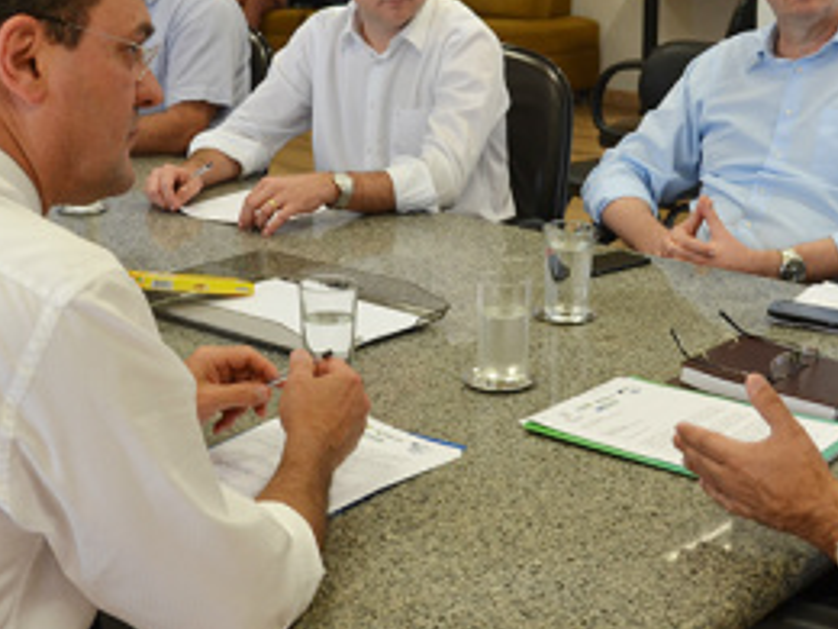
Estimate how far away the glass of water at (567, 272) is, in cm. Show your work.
Opposite edges: (569, 220), (566, 325)
Actual span: about 14.0 cm
Apparent span = sqrt((569 - 566)^2 + (325 - 220)^2) = 105 px
Focal length: about 1550 px
Depth = focal length * actual span / apparent span = 1550 * 14.0 / 105 = 206.7 cm
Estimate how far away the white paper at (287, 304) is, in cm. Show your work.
Opposite edges: (207, 304), (426, 321)
Actual span: about 28.8 cm
Apparent span = sqrt((426 - 207)^2 + (321 - 304)^2) = 220 px
Depth = focal length * actual span / apparent span = 1550 * 28.8 / 220 = 202.9 cm
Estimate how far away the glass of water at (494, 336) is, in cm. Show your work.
Opposite edges: (496, 266), (499, 394)
Actual span: about 14.8 cm
Apparent span = sqrt((499 - 496)^2 + (394 - 266)^2) = 128 px
Depth = focal length * actual span / apparent span = 1550 * 14.8 / 128 = 179.2 cm
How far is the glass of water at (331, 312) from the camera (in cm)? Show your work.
Opposite edges: (327, 275), (327, 358)
Actual span: about 9.6 cm
Apparent span = 358 - 275 = 83 px
Depth = focal length * actual span / apparent span = 1550 * 9.6 / 83 = 179.3 cm
